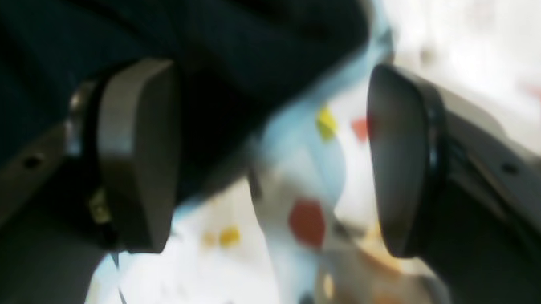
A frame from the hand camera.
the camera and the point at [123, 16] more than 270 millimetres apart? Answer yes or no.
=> No.
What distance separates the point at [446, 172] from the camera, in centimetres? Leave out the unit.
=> 7.9
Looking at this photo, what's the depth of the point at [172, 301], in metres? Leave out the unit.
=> 0.164
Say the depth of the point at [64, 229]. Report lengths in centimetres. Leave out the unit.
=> 8.0
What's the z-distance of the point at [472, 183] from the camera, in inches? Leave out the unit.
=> 2.9
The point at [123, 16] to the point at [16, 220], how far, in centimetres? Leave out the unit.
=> 8.9
